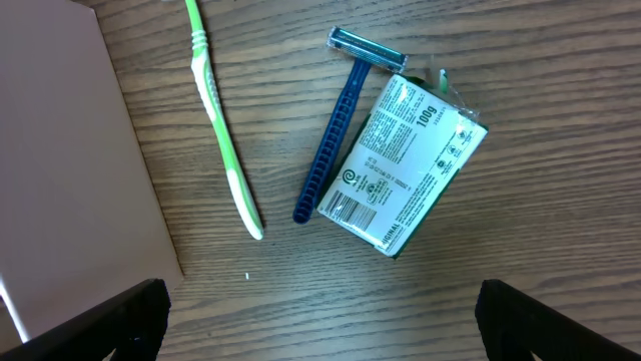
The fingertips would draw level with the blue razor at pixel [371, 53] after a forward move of 11 cm.
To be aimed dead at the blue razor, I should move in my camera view up.
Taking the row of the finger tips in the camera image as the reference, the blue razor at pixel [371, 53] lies above it.
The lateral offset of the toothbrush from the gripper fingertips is 7 cm to the left.
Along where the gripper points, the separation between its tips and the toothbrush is 13 cm.
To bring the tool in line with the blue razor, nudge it right.
